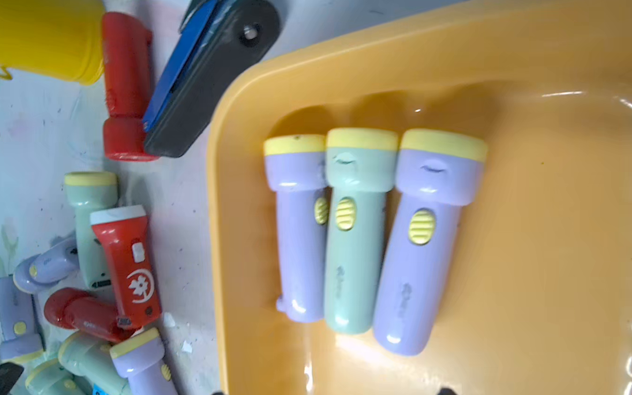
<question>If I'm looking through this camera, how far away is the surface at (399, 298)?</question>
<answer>about 17.9 centimeters</answer>
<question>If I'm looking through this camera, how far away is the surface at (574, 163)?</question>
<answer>about 16.9 centimeters</answer>
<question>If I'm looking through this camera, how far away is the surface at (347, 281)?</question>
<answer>about 19.6 centimeters</answer>
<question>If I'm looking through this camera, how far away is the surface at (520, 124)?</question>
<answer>about 18.0 centimeters</answer>
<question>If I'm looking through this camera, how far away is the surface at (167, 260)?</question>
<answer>about 34.4 centimeters</answer>
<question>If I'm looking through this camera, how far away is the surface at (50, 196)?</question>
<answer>about 45.2 centimeters</answer>
